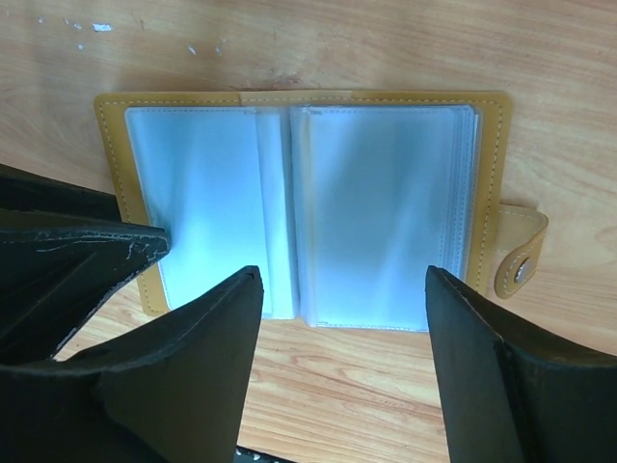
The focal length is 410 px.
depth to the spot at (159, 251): 18.2 cm.
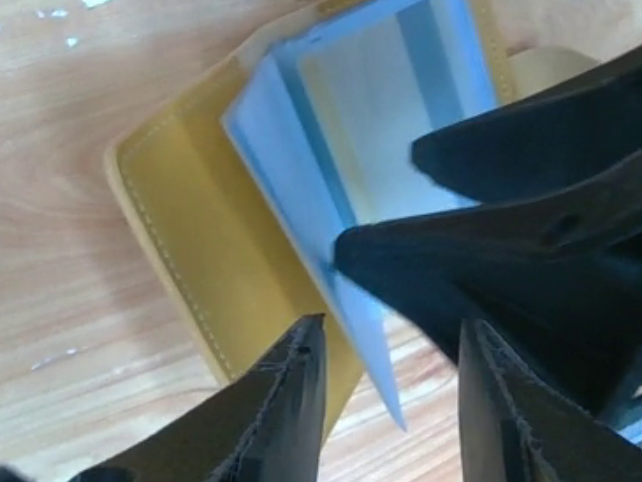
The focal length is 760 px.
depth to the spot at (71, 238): 22.1 cm.
